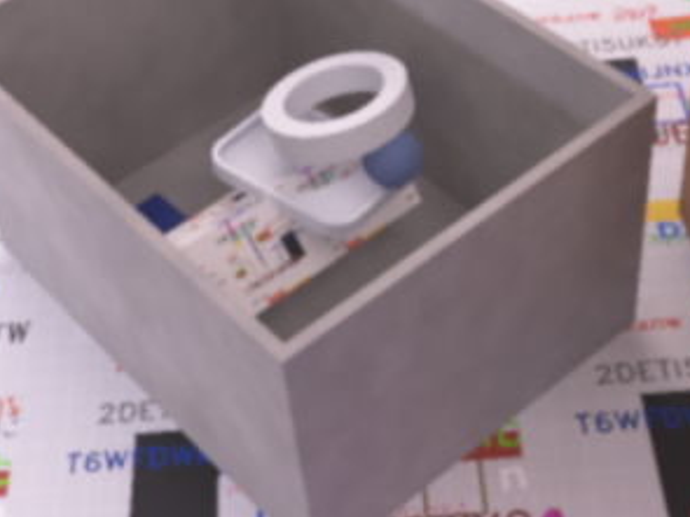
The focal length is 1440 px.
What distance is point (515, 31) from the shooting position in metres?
0.956

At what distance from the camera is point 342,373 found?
32.35 inches

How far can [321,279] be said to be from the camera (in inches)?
43.37

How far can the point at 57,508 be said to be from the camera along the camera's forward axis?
3.231ft

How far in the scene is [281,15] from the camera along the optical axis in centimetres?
120.7

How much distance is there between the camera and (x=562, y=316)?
3.183 ft

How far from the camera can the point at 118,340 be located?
3.364 feet

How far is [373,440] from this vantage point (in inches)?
35.00

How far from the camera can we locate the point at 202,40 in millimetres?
1166
